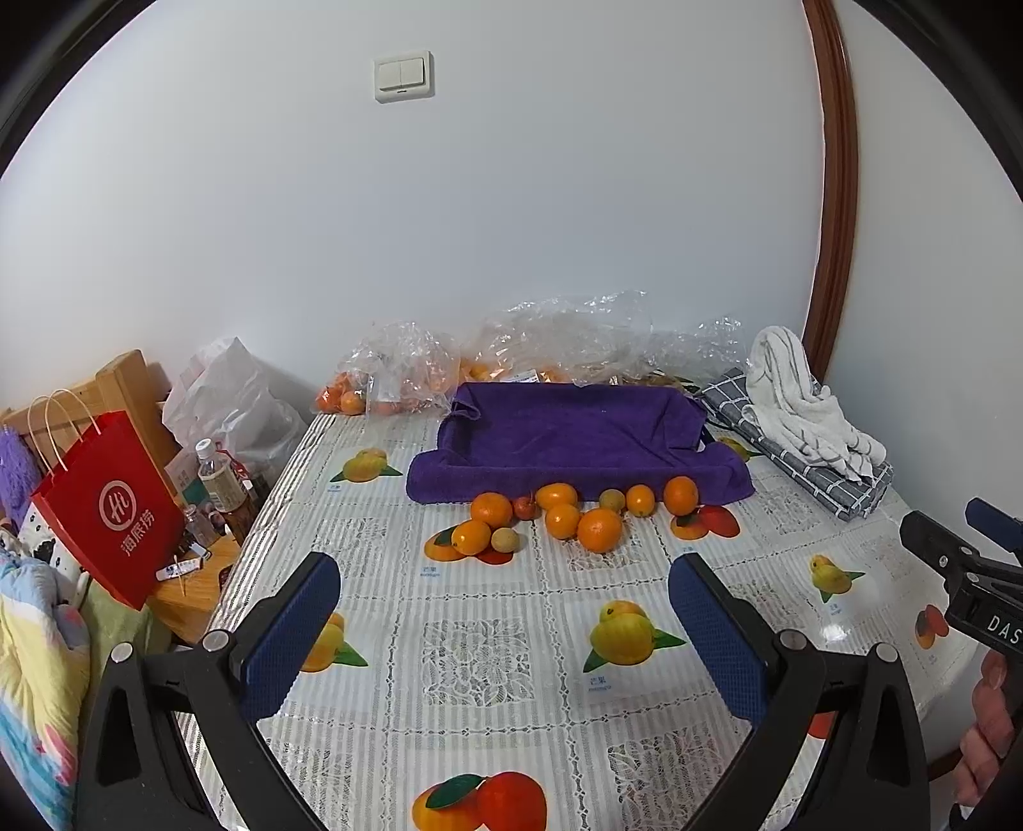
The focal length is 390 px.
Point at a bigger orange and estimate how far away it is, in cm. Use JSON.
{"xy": [598, 532], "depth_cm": 33.6}
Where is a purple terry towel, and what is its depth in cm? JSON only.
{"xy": [513, 440], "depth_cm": 50.1}
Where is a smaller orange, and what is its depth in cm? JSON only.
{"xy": [562, 518], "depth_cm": 35.6}
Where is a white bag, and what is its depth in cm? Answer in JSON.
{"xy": [222, 399], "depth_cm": 49.0}
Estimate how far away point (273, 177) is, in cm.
45.4
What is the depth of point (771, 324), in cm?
64.3
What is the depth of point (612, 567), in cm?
33.7
